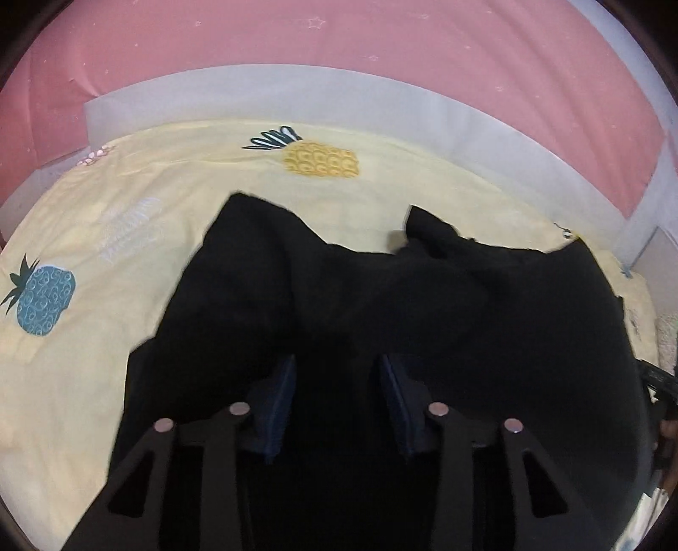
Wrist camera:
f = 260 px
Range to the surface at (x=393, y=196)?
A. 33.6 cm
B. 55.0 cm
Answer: A
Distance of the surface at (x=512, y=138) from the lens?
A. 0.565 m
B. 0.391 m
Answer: B
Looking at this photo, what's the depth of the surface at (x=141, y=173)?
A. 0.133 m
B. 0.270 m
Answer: B
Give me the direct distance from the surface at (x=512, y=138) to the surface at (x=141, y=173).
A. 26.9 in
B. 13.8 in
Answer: A
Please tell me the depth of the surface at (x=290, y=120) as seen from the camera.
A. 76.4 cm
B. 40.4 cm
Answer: B
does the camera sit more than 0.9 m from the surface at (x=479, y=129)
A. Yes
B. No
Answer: B
